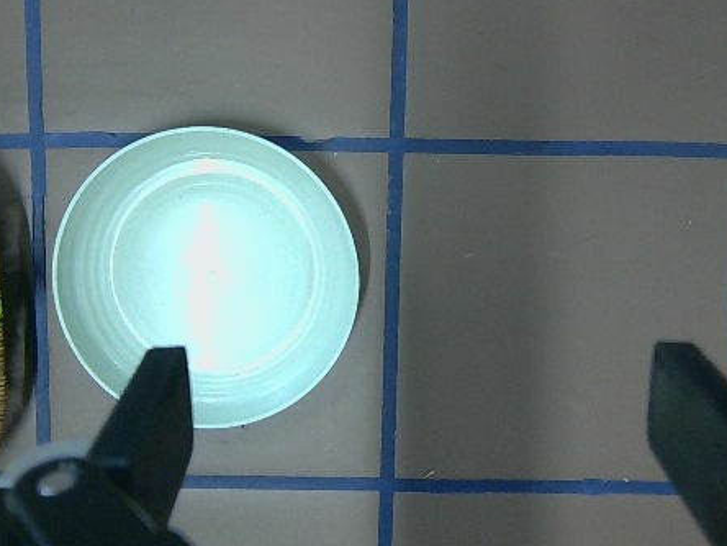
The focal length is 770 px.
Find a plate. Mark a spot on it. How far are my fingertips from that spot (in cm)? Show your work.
Where the fingertips would meet: at (418, 362), depth ≈ 15.9 cm
Plate: at (203, 243), depth ≈ 51.2 cm
Ahead = object depth − fingertip depth = 51.2 − 15.9 = 35.3 cm
Right of the fingertips ≈ -11.8 cm
Down from the fingertips ≈ 0.6 cm
Total distance = √(ahead² + right² + down²) = √(35.3² + (-11.8)² + 0.6²) = 37.2 cm
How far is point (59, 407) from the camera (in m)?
0.530
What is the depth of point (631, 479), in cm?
53.3
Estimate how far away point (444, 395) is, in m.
0.527
